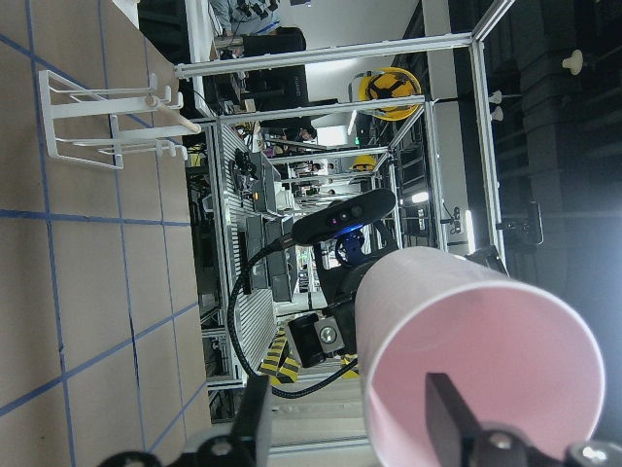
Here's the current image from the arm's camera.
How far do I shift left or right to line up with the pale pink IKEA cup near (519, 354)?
right 8.7 cm
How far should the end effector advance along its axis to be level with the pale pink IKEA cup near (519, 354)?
roughly 5.8 cm
